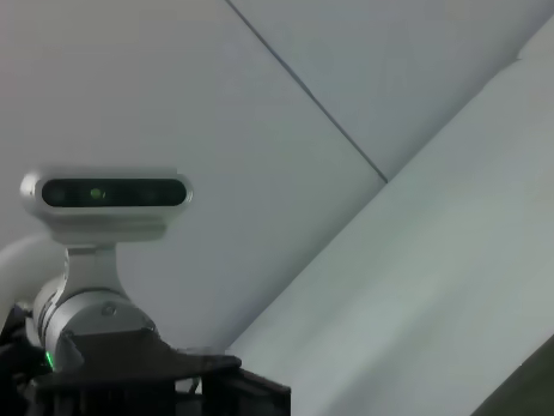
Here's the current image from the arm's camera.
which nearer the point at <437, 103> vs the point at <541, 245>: the point at <541, 245>
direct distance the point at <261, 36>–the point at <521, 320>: 50 centimetres
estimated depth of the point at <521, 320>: 44 centimetres
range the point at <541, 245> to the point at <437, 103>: 43 centimetres
